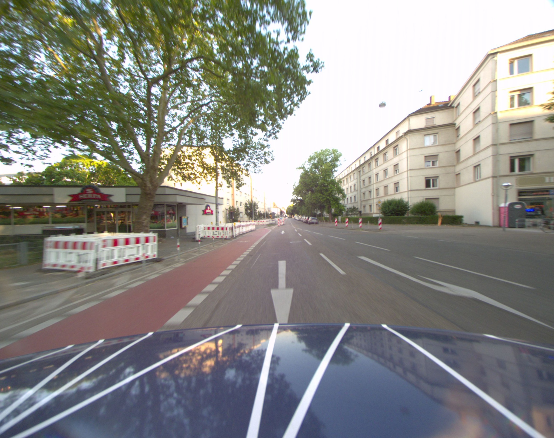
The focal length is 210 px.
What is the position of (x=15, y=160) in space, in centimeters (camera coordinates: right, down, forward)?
(-1378, -309, 1099)

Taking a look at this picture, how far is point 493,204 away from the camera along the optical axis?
20.0 meters

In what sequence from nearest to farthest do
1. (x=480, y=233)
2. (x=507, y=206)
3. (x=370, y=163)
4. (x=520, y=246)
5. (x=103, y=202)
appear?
(x=520, y=246)
(x=103, y=202)
(x=480, y=233)
(x=507, y=206)
(x=370, y=163)

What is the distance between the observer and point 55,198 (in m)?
14.0

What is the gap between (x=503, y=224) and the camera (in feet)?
52.6

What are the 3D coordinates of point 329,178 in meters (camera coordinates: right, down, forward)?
(11.12, -8.55, 44.69)

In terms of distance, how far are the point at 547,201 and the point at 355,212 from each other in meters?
31.7

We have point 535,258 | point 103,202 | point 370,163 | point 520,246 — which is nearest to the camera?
point 535,258

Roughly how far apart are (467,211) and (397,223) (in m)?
8.01

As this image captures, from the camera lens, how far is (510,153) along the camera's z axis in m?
19.5

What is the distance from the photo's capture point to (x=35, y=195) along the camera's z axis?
15.5 meters

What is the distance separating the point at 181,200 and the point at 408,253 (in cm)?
1505

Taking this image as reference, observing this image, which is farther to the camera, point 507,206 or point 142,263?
point 507,206

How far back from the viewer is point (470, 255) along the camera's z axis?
7.79m

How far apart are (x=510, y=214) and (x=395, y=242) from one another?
1588cm

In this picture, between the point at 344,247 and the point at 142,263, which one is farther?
the point at 344,247

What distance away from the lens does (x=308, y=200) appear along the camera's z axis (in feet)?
196

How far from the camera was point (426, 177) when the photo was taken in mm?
29637

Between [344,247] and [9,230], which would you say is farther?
[9,230]

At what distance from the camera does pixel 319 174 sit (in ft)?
149

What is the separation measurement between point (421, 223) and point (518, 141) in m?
10.6

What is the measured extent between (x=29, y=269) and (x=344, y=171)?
6874 centimetres

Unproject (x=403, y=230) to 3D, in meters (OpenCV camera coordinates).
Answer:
(11.84, 1.08, 19.68)
